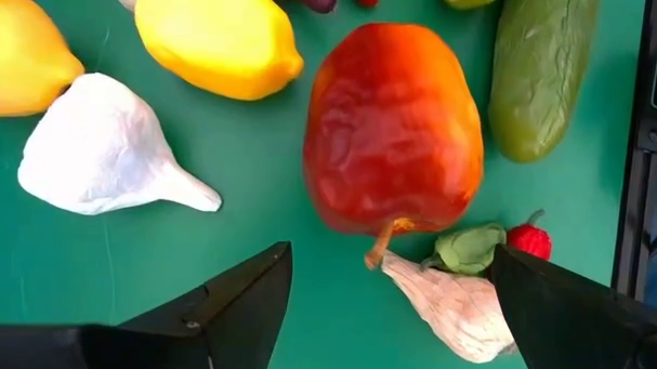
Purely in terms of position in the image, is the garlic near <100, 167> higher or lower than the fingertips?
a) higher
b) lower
a)

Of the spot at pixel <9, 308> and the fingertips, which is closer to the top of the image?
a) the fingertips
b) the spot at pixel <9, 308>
a)

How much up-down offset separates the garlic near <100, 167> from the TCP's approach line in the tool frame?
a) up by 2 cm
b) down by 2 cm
a)

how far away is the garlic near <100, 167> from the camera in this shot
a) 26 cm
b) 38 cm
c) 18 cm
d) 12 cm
d)

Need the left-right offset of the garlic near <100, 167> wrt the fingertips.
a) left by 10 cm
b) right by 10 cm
a)

